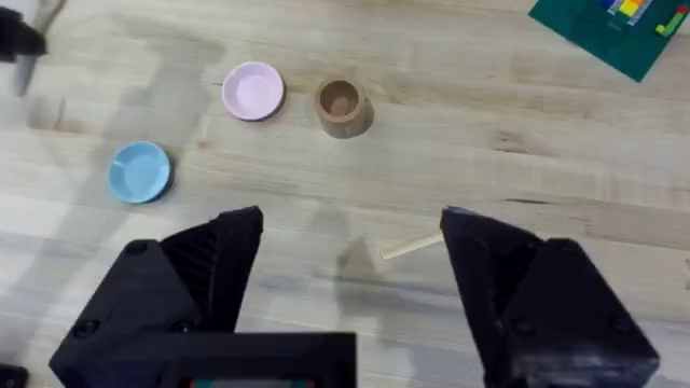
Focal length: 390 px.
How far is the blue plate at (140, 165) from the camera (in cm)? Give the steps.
Actual size ≈ 7.8 cm
Edges: (125, 201), (153, 144)
Size in the image = √((153 - 125)² + (201 - 144)²) = 64 px
Depth = focal length × actual size / size in the image = 390 × 7.8 / 64 = 47.5 cm
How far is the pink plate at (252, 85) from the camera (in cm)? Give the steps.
Actual size ≈ 8.0 cm
Edges: (222, 91), (284, 91)
Size in the image = 284 - 222 = 62 px
Depth = focal length × actual size / size in the image = 390 × 8.0 / 62 = 50.3 cm
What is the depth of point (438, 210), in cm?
46.9
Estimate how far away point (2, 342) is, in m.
0.472
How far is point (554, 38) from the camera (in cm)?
50.1
